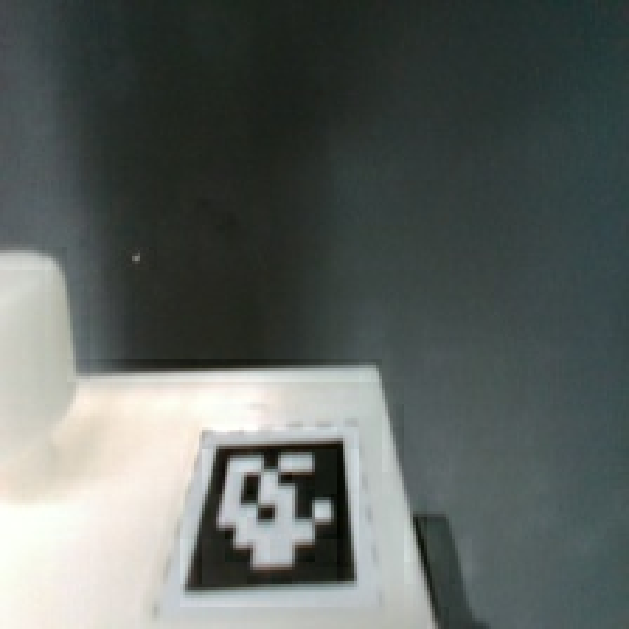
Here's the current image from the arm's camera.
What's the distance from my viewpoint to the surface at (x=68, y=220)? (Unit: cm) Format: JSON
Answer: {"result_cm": 13.3}
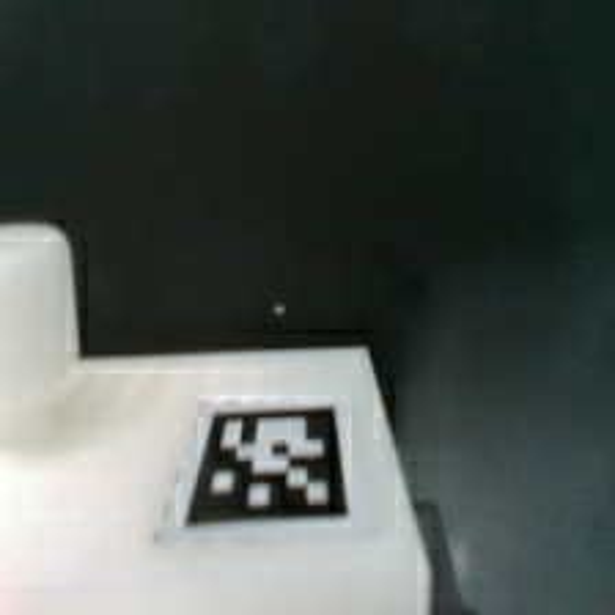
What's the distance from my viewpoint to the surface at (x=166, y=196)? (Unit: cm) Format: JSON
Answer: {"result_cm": 8.8}
